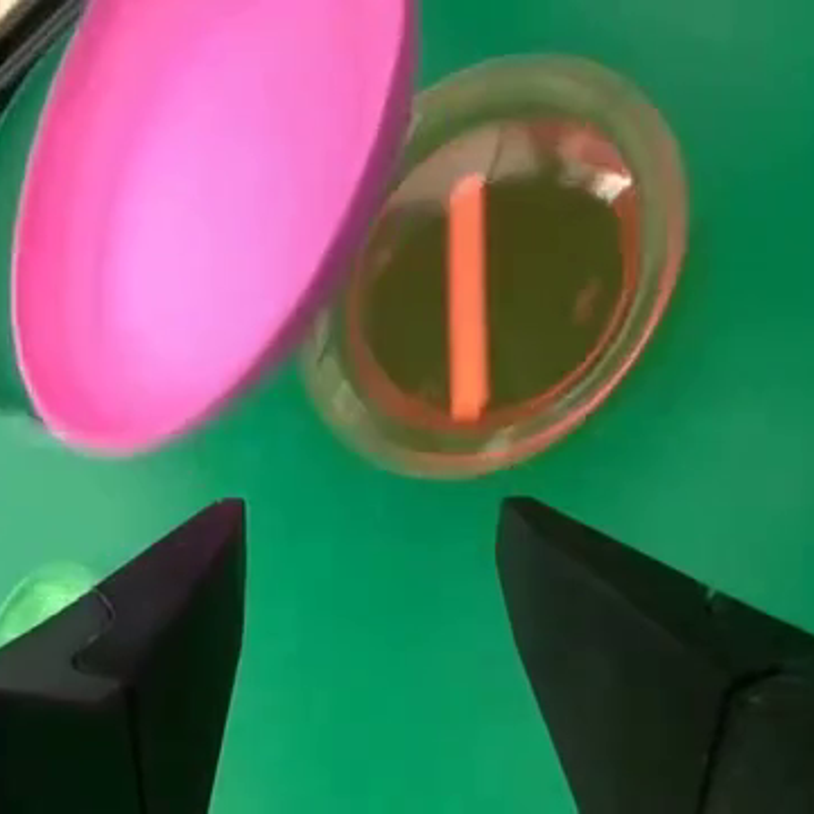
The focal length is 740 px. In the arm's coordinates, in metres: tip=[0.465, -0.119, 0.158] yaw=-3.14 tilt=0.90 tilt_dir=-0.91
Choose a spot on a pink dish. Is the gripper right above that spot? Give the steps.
Pink dish: at (222, 120)
Going straight down, the gripper lands at: (636, 598)
Offset right in the picture ≈ -0.077 m
Offset up in the picture ≈ 0.145 m
Picture right, in the arm's axes = (cos(yaw), sin(yaw)) = (cos(-3.14), sin(-3.14)) = (-1.000, -0.002)
Picture up, in the arm's axes = (-sin(yaw), cos(yaw)) = (0.002, -1.000)
Move = offset right · picture right + offset up · picture up = -0.077 · (-1.000, -0.002) + 0.145 · (0.002, -1.000) = (0.077, -0.145) m
Goal = tip + move = (0.465, -0.119) + (0.077, -0.145) = (0.542, -0.264) m
Length of the move = √(0.077² + (-0.145)²) = 0.164 m
Lined up (within 0.02 m)? 0.164 ≥ 0.02, so no
